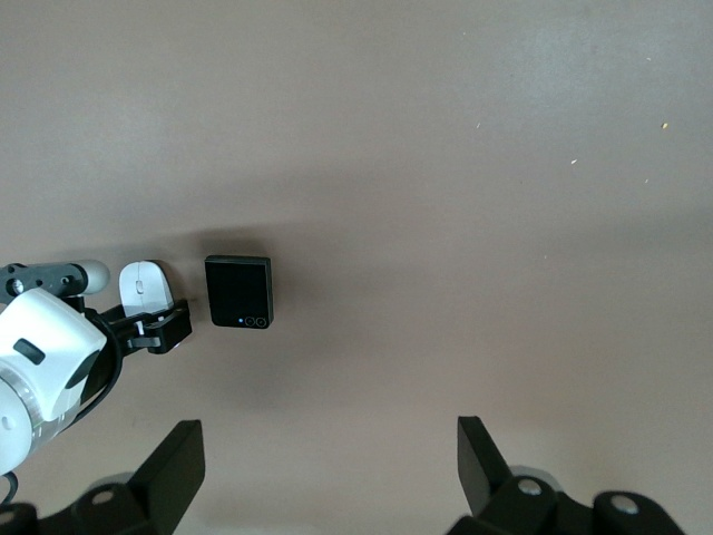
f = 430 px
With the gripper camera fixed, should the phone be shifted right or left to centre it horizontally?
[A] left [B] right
B
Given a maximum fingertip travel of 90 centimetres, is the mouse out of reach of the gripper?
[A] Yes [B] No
B
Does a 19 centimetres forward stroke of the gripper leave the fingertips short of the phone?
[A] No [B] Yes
B
